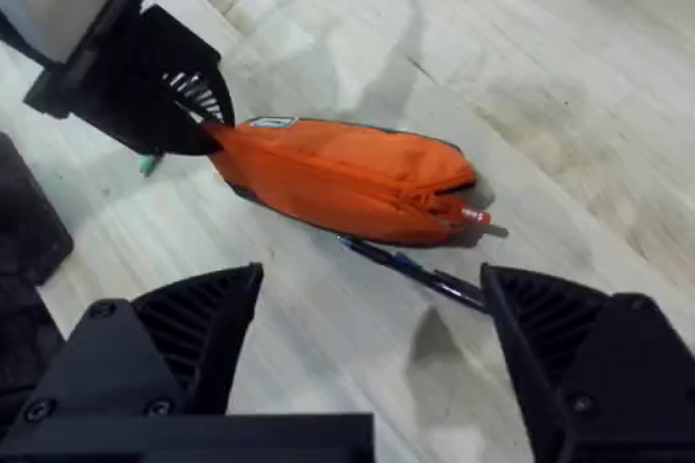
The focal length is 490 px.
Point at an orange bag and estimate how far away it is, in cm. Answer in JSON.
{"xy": [364, 179], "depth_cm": 33.1}
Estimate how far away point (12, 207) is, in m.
0.534
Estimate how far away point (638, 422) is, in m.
0.104
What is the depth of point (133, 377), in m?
0.120
